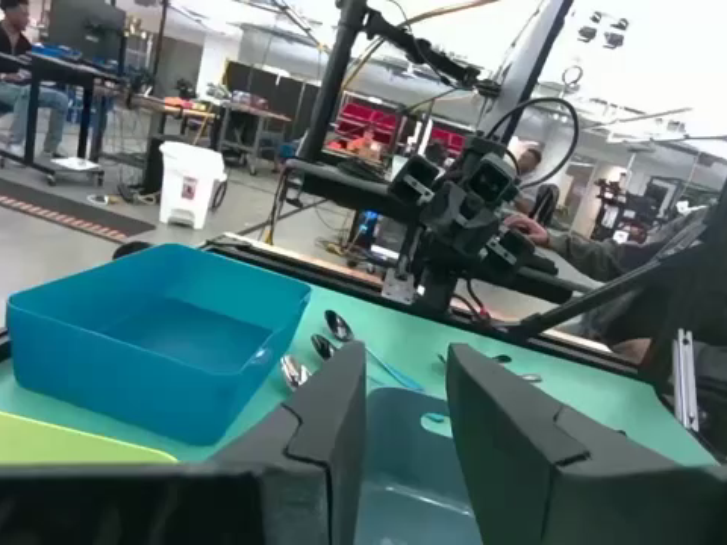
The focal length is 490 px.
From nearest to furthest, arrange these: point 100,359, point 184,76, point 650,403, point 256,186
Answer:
point 100,359 → point 650,403 → point 184,76 → point 256,186

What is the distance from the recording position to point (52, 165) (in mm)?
3976

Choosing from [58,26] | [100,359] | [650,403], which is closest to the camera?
[100,359]

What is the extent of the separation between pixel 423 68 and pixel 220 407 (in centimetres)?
110.7

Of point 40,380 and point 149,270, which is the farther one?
point 149,270

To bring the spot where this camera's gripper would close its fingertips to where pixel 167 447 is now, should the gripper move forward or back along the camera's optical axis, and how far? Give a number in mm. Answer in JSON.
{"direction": "forward", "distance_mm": 240}

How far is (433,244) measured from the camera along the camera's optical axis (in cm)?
74.0

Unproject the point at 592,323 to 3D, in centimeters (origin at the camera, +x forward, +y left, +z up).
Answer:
(87.8, -41.2, -9.1)

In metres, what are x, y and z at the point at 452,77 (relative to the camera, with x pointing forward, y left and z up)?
(1.243, -0.224, 0.492)

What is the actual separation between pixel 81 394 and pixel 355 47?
1030mm

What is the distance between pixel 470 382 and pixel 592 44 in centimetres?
545.9

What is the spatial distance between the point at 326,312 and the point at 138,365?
0.308 m

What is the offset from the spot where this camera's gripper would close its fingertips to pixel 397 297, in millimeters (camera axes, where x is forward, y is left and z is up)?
(675, -44, -20)

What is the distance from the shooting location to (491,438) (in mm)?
79

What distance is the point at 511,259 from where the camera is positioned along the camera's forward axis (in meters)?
0.608

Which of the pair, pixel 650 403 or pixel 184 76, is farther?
pixel 184 76

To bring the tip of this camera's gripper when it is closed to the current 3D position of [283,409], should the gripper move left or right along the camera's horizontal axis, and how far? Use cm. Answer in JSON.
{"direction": "left", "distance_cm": 2.2}

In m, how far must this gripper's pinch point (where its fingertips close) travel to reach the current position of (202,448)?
0.303

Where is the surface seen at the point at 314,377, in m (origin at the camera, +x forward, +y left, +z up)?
(0.085, 0.009, -0.018)

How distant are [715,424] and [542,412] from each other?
2.890 ft

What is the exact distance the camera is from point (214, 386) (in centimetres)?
34.1

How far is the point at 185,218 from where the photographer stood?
379.7 cm

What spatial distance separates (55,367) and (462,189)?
18.08 inches

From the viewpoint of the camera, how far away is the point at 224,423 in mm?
367

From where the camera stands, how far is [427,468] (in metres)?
0.367

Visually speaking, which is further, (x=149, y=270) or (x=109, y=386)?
(x=149, y=270)

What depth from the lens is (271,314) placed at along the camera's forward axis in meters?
0.578
